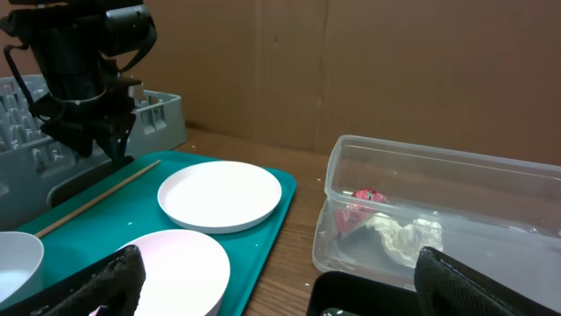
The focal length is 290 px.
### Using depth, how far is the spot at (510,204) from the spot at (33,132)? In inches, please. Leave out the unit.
34

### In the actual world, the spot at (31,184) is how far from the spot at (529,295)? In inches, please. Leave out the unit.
23

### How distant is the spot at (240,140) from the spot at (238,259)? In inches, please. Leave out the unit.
15

